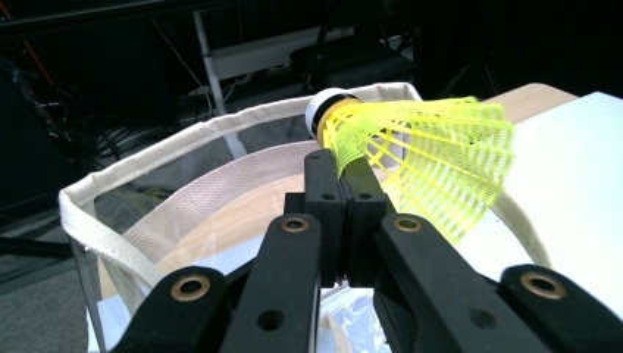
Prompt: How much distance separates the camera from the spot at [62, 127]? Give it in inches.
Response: 56.0 in.

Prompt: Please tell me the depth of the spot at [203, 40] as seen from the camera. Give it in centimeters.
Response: 138.3 cm.

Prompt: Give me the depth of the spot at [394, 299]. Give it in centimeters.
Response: 7.3 cm.

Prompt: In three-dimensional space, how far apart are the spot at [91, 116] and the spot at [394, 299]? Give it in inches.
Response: 76.6 in.

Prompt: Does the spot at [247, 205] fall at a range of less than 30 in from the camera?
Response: Yes.

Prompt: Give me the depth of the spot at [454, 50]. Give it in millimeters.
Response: 1418 mm.

